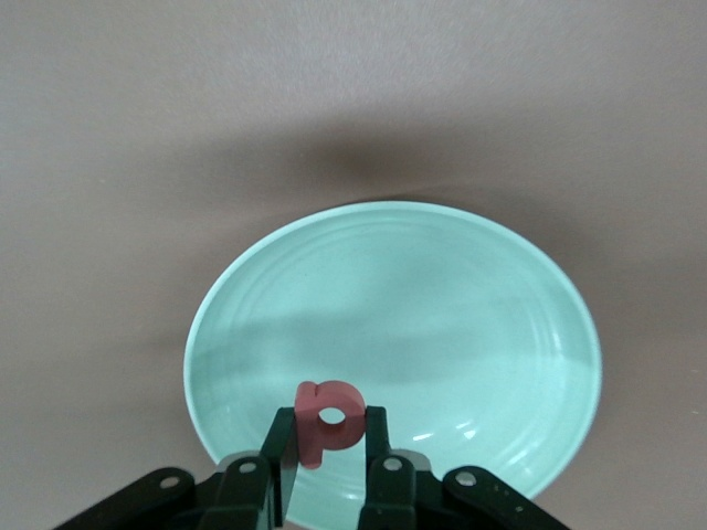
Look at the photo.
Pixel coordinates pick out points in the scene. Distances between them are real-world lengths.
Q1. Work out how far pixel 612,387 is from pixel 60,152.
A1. 30.1 centimeters

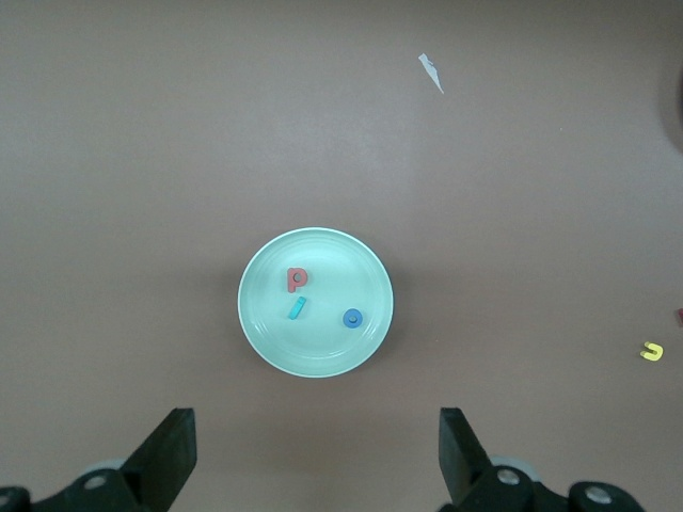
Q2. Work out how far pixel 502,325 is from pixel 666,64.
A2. 39.0 centimeters

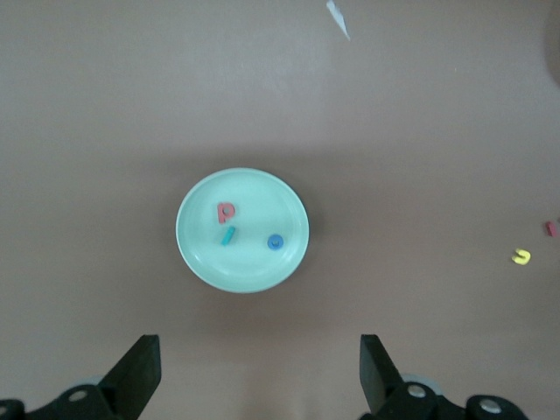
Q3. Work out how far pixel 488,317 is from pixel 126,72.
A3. 71.9 centimeters

